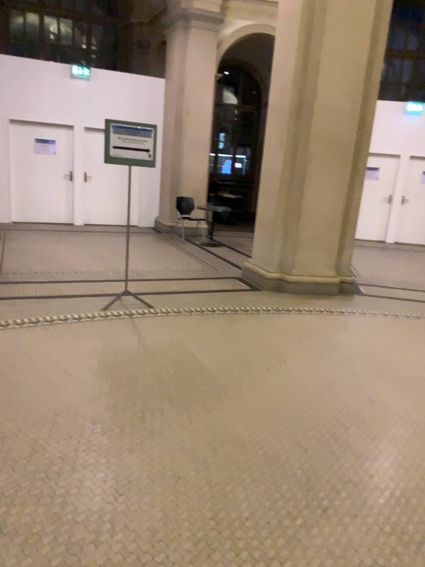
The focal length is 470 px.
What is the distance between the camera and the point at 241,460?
2.46 m

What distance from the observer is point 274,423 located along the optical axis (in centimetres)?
284

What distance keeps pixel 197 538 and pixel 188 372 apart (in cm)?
155

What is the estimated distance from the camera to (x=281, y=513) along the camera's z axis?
2104mm

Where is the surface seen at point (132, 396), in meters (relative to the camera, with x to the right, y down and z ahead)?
(-0.51, 0.77, 3.03)

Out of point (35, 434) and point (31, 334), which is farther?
point (31, 334)

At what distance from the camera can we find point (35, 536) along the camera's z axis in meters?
1.87

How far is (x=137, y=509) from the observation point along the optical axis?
2.06m

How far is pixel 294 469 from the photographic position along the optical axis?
2418mm

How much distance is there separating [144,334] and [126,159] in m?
1.69

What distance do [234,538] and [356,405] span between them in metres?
1.50

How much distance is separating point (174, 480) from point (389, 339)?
2.96 metres

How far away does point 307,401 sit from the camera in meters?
3.14

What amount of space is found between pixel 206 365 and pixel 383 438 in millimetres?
1354

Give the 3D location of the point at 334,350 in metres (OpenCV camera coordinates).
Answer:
(1.07, 0.64, 4.10)

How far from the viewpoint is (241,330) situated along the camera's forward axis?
444cm

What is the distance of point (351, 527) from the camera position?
6.75ft

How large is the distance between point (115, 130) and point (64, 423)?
9.28ft

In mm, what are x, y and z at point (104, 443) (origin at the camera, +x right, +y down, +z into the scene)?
(-582, 895, 2527)
